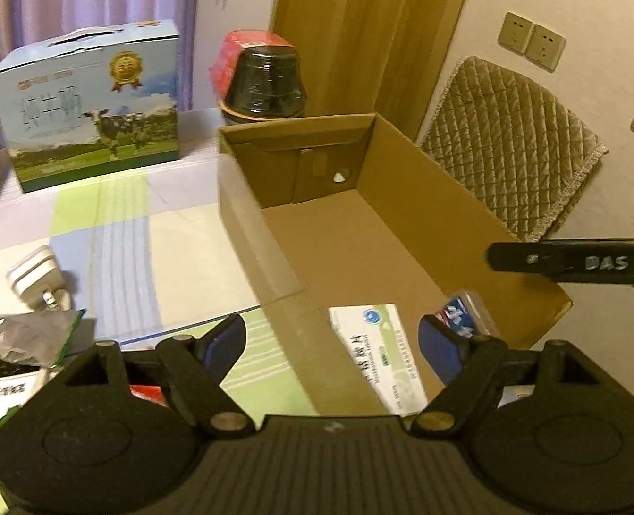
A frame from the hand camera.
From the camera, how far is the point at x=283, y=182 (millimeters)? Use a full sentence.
Along the camera's viewing axis, the point at x=283, y=182 is 439 mm out.

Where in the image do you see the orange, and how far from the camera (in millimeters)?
I'd need a view that shows the orange, and this one doesn't.

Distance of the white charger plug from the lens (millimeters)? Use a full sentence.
From where the picture was taken, the white charger plug is about 270 mm away.

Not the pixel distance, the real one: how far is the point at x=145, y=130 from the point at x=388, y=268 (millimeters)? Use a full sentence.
In the real scene, the point at x=145, y=130 and the point at x=388, y=268 are separated by 384 mm, point to point.

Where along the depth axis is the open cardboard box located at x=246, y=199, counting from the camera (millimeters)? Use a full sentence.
The open cardboard box located at x=246, y=199 lies at roughly 297 mm from the camera.

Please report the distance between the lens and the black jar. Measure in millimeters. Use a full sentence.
The black jar sits 424 mm from the camera.

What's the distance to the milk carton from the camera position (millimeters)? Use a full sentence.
From the lens, the milk carton is about 364 mm away.

